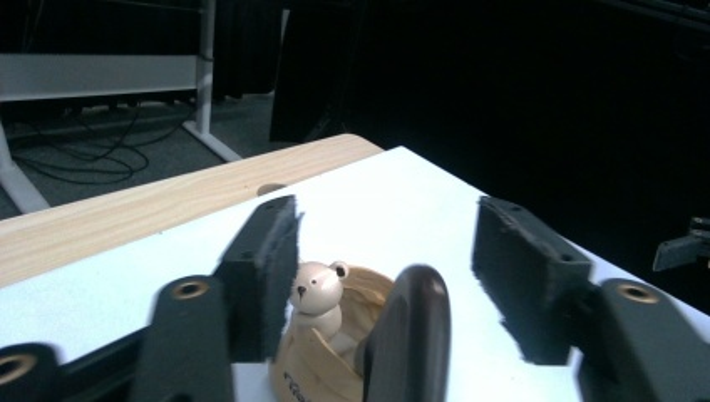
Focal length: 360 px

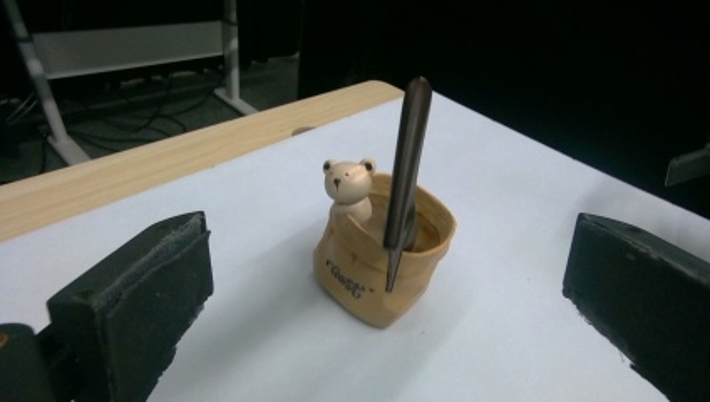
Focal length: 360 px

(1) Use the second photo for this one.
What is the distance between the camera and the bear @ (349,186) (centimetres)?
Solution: 20.6
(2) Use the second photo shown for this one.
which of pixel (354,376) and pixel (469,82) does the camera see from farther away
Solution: pixel (469,82)
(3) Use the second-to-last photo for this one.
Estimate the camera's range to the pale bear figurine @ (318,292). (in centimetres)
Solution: 17.0
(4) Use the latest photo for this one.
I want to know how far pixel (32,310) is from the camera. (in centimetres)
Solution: 21.7
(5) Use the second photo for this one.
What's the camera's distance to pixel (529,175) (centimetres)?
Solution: 44.5
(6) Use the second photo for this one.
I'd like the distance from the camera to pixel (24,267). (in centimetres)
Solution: 23.8
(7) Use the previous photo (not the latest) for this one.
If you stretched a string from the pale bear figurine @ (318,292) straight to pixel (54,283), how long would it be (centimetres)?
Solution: 20.0
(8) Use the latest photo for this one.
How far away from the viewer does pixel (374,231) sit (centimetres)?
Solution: 21.4
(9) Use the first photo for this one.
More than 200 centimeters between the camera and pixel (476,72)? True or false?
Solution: false
